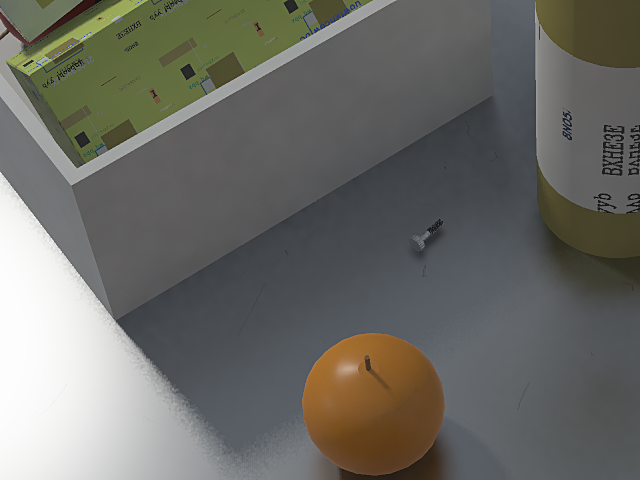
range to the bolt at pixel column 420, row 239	105.0 cm.
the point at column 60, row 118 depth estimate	100.7 cm.
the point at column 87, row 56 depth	100.5 cm.
